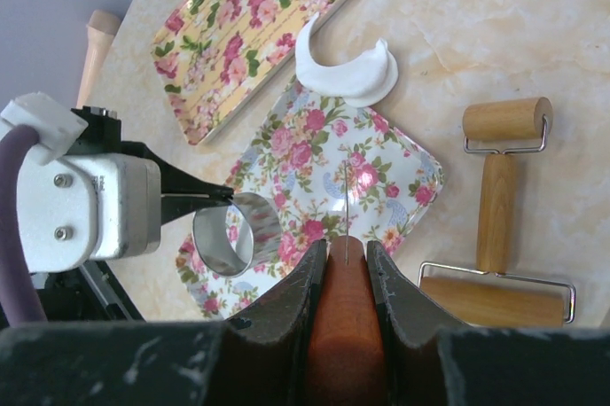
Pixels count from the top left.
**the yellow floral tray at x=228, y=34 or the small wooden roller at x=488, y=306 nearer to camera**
the small wooden roller

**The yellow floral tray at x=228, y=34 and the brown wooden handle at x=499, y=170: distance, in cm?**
about 39.5 centimeters

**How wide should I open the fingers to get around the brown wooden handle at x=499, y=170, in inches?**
about 0.9 inches

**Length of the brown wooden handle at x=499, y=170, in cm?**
about 8.9 centimeters

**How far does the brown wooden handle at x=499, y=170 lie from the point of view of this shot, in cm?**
about 29.0 centimeters

